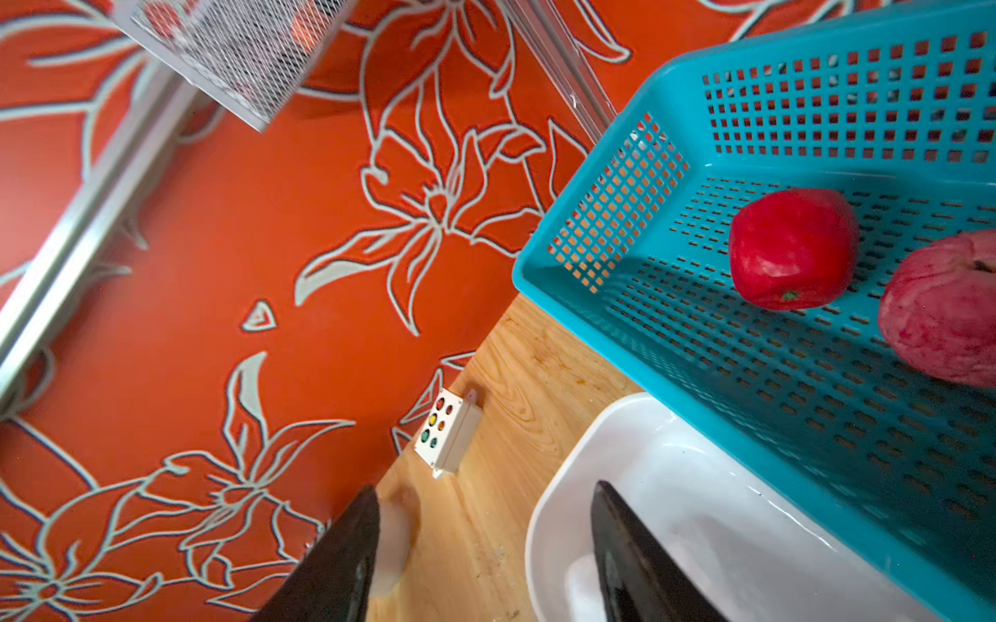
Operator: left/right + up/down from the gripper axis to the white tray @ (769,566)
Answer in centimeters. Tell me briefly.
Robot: Go 16.9 centimeters right and 13.8 centimeters down.
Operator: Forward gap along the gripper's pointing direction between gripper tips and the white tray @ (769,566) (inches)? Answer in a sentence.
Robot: The fingertips would draw even with the white tray @ (769,566) after a forward move of 2.4 inches.
